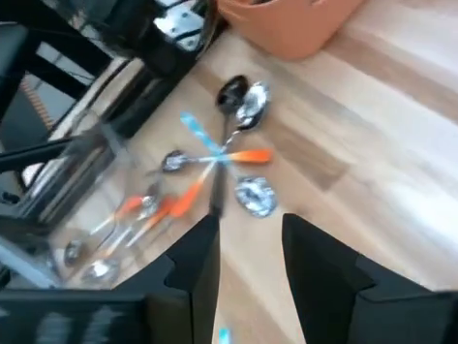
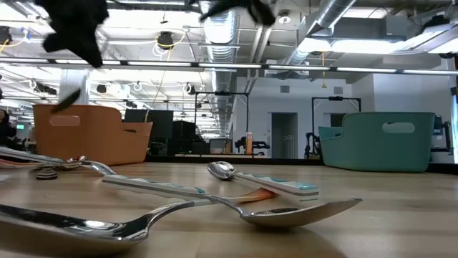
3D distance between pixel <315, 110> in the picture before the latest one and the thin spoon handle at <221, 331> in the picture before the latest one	27 centimetres
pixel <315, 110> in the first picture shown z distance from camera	37 centimetres
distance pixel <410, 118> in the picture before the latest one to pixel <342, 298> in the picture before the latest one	32 centimetres
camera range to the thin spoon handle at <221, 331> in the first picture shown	34 centimetres
